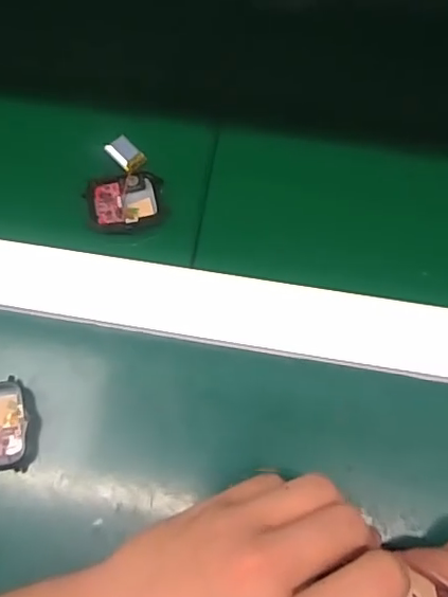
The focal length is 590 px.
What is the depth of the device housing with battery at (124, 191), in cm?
35.6
